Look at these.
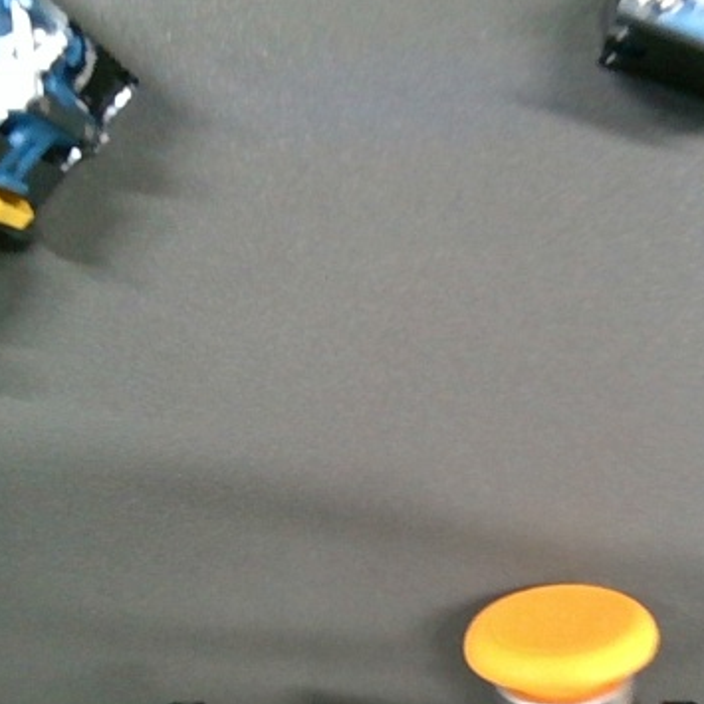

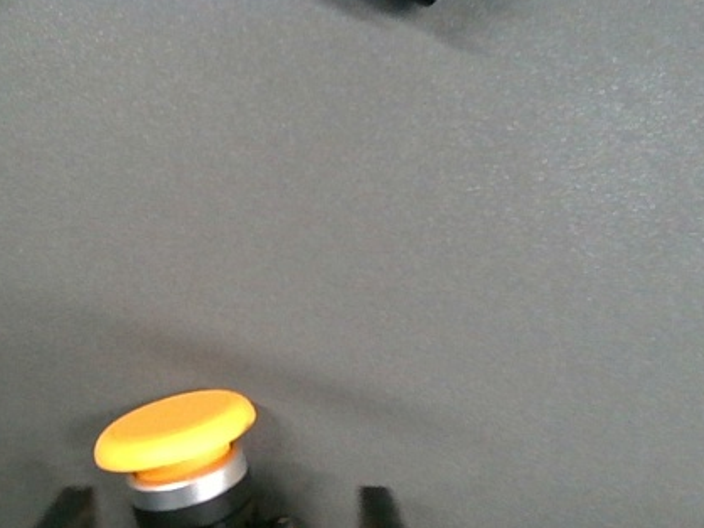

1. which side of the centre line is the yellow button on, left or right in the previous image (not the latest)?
right
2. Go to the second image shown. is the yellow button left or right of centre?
left
